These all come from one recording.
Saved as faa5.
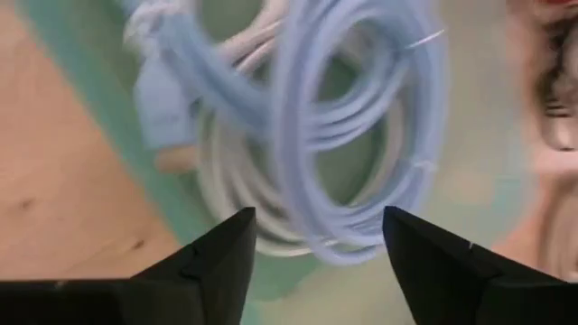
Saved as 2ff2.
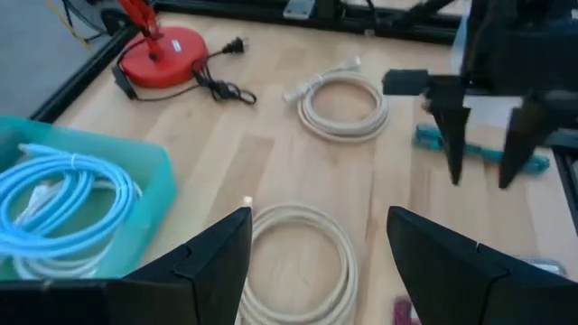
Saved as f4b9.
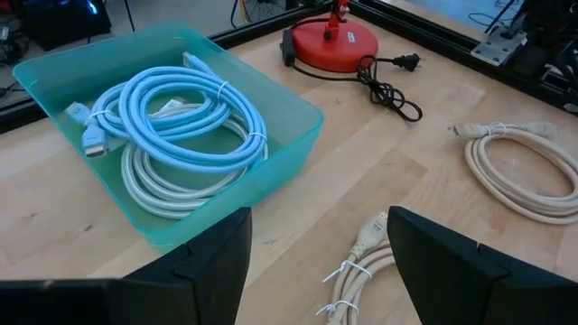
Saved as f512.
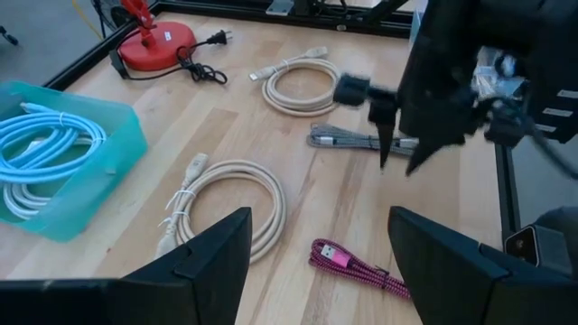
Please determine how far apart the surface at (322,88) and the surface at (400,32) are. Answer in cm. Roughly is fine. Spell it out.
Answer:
twenty-three centimetres
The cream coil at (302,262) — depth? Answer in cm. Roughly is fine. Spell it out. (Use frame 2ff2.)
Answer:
thirty-two centimetres
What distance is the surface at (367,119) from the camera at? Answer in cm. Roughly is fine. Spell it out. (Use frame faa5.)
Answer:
sixteen centimetres
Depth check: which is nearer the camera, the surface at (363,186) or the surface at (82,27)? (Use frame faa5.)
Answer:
the surface at (82,27)
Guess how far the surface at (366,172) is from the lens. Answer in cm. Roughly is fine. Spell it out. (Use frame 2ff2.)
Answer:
thirty-nine centimetres
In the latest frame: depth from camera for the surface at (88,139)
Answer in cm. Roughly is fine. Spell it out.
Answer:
forty-three centimetres
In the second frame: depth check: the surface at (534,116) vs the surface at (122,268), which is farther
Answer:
the surface at (122,268)
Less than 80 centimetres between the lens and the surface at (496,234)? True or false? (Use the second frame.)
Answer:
true
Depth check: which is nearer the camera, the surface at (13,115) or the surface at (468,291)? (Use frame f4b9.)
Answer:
the surface at (468,291)
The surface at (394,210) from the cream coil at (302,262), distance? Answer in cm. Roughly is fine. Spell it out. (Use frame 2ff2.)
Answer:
twenty-four centimetres
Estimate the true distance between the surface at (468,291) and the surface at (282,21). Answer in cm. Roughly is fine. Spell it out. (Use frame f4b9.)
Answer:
fifty-five centimetres
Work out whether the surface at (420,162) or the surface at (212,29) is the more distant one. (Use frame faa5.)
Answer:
the surface at (420,162)
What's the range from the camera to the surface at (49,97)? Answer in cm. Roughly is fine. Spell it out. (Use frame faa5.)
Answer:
thirteen centimetres
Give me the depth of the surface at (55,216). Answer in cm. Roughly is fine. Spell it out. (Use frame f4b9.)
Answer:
twenty-six centimetres
